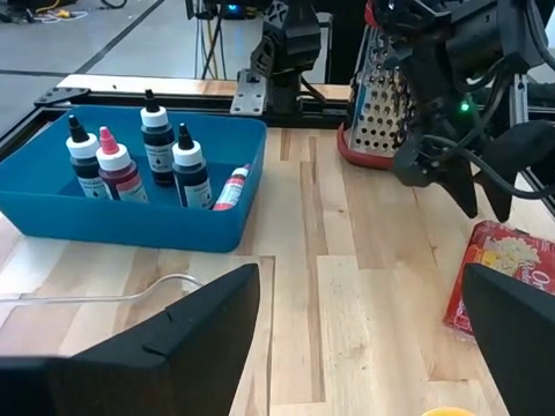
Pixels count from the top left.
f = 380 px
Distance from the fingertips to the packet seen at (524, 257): 0.35m.
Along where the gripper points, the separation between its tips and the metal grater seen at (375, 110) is 0.41m.
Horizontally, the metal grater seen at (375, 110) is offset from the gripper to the right.
